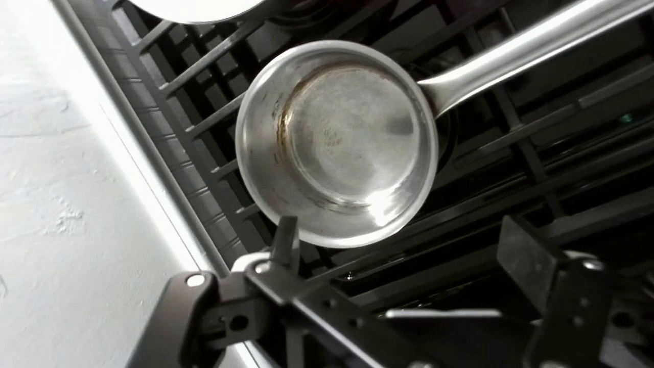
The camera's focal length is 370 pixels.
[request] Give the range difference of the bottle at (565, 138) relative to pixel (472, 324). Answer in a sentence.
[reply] No bottle in view, so I can't say.
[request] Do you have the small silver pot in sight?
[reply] yes
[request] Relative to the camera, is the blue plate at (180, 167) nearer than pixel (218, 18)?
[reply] I'd need a view that shows the blue plate, and this one doesn't.
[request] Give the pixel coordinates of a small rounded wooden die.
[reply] I can't see the small rounded wooden die here.
